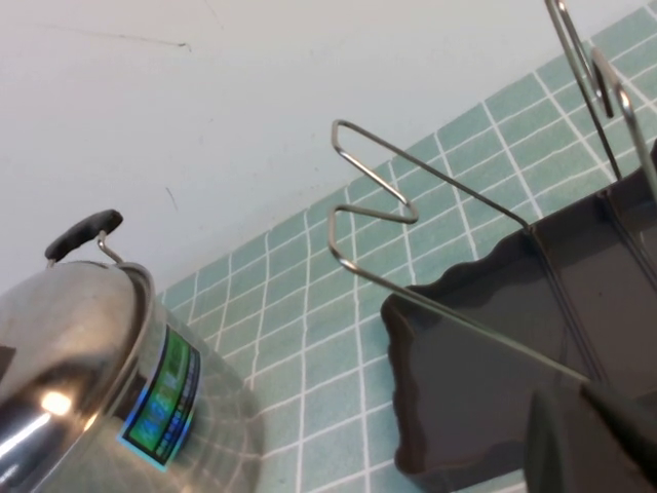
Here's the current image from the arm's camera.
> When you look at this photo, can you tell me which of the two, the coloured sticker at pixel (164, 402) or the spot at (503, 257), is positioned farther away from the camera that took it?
the spot at (503, 257)
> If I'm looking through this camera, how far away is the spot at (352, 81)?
approximately 55.3cm
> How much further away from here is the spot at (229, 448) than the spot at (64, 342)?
approximately 5.1cm
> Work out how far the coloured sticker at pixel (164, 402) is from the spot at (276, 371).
approximately 13.5cm
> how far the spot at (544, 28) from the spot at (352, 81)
approximately 16.8cm
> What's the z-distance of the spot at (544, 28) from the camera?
approximately 53.4cm
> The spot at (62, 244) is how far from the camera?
approximately 48.3cm
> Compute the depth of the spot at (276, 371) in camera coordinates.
approximately 46.9cm
